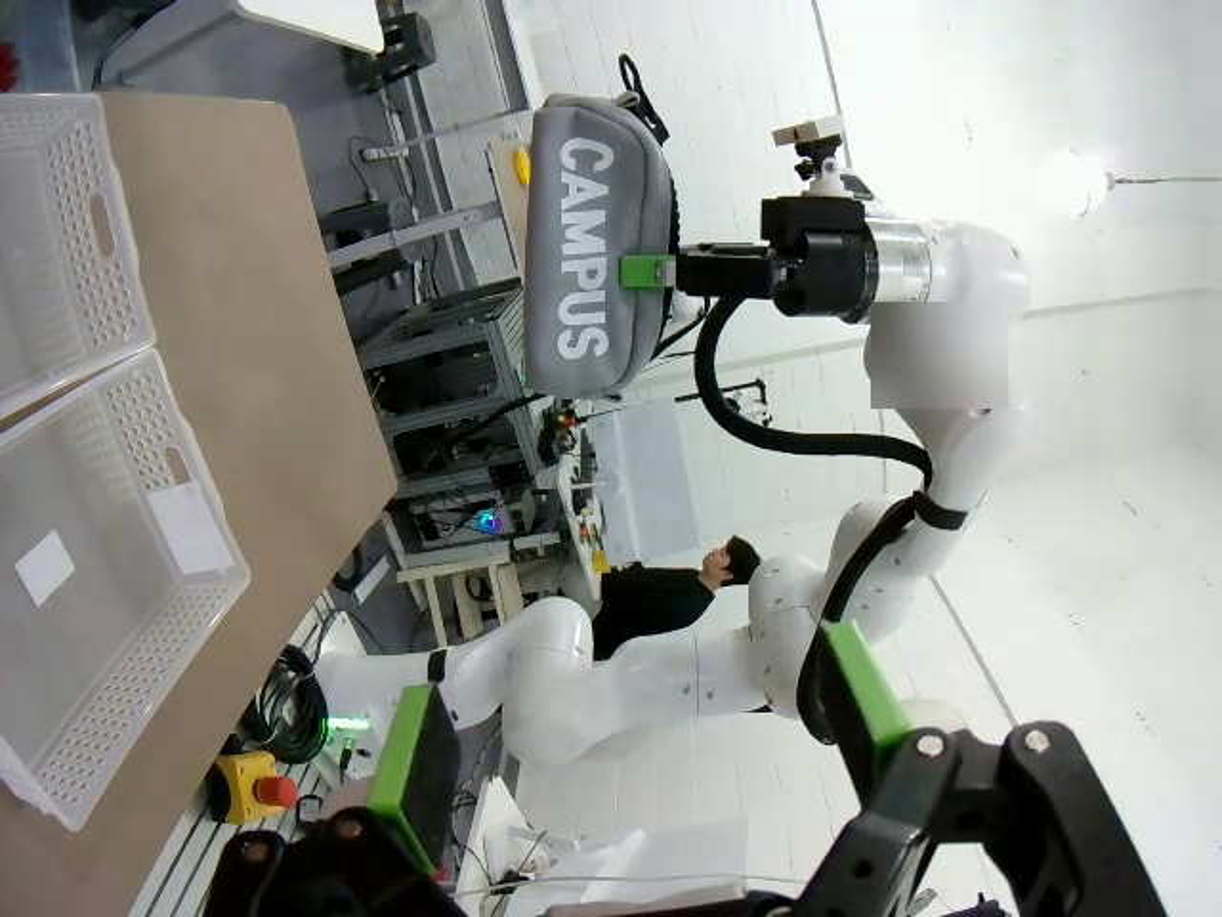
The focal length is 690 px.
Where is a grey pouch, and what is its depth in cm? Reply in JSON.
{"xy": [600, 176], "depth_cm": 46.5}
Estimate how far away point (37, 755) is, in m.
0.32
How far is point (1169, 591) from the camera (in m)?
2.11
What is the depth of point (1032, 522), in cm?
290.3
